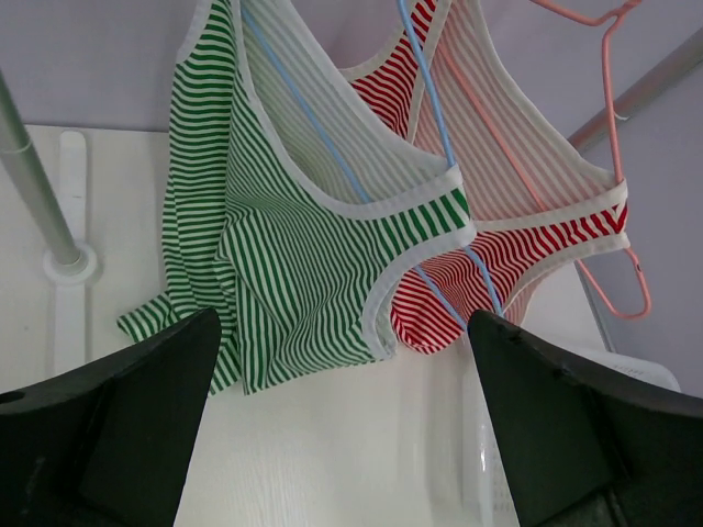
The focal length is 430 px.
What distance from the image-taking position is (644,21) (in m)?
0.591

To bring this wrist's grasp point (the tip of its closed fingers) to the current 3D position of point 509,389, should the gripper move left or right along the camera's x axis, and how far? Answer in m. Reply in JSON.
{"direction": "right", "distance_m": 0.045}

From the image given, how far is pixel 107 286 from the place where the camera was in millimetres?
517

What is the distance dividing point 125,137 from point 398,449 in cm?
56.8

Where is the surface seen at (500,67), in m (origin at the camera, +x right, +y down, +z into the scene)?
(0.120, -0.164, 0.347)

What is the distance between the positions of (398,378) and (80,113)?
0.555m

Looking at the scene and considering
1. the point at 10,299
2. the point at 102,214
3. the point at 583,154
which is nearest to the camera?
the point at 10,299

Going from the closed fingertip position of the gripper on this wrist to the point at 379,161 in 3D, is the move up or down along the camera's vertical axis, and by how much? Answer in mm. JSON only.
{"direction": "up", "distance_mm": 90}

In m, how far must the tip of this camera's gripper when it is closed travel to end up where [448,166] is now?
0.141

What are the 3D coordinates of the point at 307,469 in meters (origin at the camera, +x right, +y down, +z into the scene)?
(-0.056, 0.245, 0.516)

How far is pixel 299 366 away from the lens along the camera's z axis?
1.387 feet

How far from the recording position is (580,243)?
35.1 cm

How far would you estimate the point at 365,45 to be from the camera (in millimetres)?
540

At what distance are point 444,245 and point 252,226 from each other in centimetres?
27.2

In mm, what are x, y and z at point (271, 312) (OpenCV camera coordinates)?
(-88, 49, 464)

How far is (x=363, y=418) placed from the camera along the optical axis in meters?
0.561

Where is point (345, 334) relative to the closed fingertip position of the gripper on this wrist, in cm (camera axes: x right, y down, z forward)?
(-0.5, 3.7, 21.4)

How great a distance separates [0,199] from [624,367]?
2.818 feet

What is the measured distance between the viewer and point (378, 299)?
0.330m

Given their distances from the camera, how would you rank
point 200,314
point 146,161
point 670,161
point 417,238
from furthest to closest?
point 670,161 > point 146,161 > point 417,238 > point 200,314

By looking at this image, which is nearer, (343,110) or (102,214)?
(343,110)

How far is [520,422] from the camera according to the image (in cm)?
11.0

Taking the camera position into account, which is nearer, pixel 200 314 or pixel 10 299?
pixel 200 314

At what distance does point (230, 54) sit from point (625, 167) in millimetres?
733

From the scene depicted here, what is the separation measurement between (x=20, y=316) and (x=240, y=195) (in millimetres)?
283

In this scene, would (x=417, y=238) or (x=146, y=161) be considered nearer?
(x=417, y=238)

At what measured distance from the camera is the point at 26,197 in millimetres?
349
